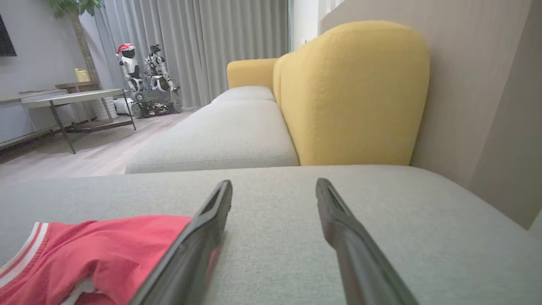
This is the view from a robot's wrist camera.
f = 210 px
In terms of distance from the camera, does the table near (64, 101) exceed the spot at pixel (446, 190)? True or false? true
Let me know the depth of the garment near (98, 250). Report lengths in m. Looks like 0.188 metres.
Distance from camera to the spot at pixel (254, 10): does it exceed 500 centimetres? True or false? false
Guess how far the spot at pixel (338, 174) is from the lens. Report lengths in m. It's about 0.430 metres away.
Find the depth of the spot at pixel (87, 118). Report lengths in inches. Roughly 111.3 inches from the viewpoint.
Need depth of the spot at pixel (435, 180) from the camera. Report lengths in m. 0.419 metres or so.
